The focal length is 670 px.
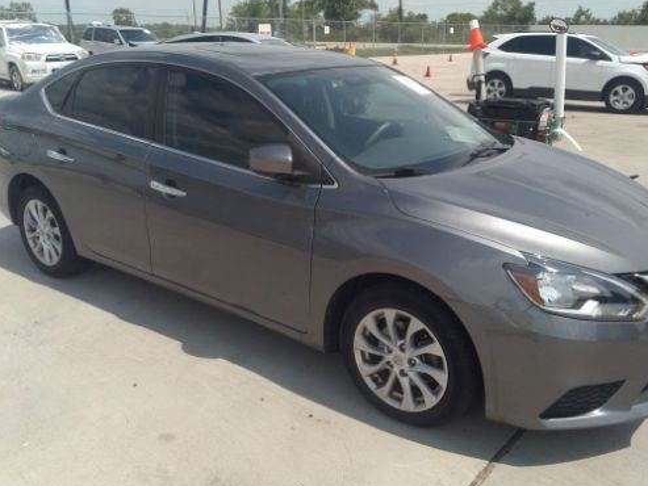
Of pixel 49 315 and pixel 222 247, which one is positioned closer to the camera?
pixel 222 247

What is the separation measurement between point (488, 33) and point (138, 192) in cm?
4814

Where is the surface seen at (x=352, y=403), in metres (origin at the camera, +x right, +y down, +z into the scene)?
(0.15, 0.81, 3.38)

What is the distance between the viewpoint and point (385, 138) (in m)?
3.57

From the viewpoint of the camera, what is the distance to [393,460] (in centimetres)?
295

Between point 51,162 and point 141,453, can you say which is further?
point 51,162

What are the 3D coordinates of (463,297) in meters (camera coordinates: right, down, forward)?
(0.57, 0.22, 2.74)

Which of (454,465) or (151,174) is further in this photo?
(151,174)

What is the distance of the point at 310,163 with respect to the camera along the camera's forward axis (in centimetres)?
326

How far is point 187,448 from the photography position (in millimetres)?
3063

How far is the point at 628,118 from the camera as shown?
13594 millimetres

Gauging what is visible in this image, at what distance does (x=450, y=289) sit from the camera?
2.77 metres

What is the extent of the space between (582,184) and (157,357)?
2520 millimetres

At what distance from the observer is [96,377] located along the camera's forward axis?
3.66 m

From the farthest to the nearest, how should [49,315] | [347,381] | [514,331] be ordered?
[49,315]
[347,381]
[514,331]

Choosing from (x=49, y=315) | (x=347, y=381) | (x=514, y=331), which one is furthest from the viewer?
(x=49, y=315)

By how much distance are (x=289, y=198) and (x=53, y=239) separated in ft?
7.65

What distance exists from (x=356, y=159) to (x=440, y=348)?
101 cm

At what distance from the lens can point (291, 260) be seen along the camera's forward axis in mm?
3328

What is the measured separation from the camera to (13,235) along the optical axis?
19.7 feet

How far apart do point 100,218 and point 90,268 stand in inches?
36.0

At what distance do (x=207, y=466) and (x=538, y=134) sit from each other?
6.08 meters

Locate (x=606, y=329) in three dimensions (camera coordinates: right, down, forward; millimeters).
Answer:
(1114, 339, 2626)
